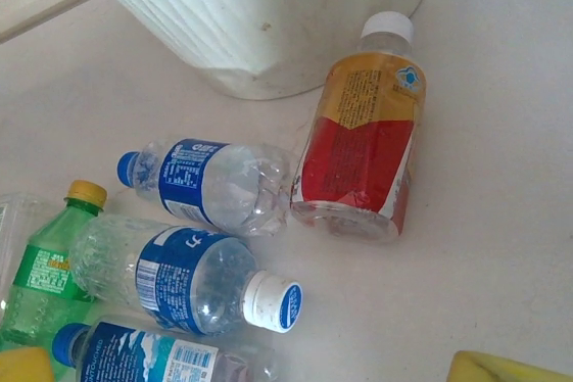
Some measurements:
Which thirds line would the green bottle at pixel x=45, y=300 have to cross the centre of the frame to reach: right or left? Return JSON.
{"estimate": "right"}
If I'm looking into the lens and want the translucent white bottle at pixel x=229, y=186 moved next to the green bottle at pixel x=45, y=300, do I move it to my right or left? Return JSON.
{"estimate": "right"}
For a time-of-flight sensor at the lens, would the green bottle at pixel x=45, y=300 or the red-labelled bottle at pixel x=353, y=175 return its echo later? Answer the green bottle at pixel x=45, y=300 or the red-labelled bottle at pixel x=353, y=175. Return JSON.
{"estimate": "the green bottle"}
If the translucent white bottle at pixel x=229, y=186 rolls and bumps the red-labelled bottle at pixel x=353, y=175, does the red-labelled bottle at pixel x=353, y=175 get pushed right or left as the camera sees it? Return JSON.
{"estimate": "right"}
